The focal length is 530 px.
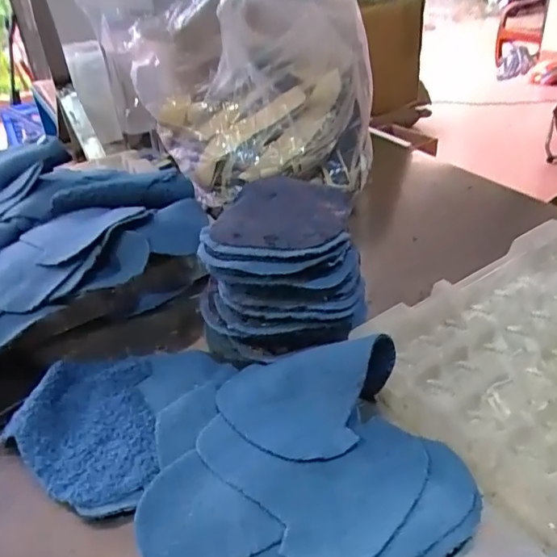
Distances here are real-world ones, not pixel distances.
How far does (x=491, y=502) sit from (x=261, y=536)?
15.2 centimetres

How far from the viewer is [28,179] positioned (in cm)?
63.3

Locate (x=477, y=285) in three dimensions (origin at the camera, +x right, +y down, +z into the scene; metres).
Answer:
(0.194, 0.007, 0.512)

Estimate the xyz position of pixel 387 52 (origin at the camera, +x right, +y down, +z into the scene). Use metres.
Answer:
(0.219, -0.451, 1.050)

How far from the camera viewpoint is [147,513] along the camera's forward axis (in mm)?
347

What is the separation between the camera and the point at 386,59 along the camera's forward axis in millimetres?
1062

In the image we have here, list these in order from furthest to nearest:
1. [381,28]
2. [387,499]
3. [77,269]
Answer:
[381,28] → [77,269] → [387,499]

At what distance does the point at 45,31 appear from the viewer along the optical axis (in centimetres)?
85.2

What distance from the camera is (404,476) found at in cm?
34.7

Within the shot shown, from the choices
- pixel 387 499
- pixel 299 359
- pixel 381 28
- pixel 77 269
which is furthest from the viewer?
pixel 381 28

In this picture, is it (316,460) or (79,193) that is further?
(79,193)

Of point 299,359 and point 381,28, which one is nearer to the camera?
point 299,359

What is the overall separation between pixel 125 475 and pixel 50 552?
0.063m

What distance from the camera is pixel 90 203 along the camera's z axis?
2.024 ft

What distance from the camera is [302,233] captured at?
44.0cm

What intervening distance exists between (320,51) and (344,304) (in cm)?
42.6

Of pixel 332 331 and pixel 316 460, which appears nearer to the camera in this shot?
pixel 316 460

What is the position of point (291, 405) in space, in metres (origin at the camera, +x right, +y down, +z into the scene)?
(0.010, 0.097, 0.400)

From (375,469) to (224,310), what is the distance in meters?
0.185

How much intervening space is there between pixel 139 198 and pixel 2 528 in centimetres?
37.9

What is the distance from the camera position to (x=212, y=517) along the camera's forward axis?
13.28 inches

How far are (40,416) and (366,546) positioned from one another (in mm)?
270

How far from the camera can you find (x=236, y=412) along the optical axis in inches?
16.07
